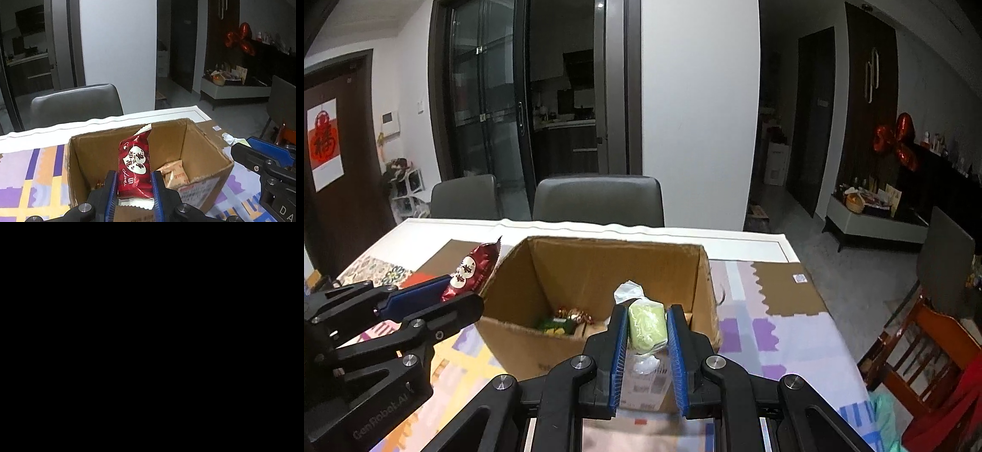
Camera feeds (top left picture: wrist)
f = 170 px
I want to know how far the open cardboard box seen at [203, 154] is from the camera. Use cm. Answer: about 30.3 cm
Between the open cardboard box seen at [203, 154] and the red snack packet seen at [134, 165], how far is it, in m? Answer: about 0.230 m
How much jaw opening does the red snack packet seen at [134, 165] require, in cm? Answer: about 2.2 cm
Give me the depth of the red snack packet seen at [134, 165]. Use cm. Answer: about 11.4 cm
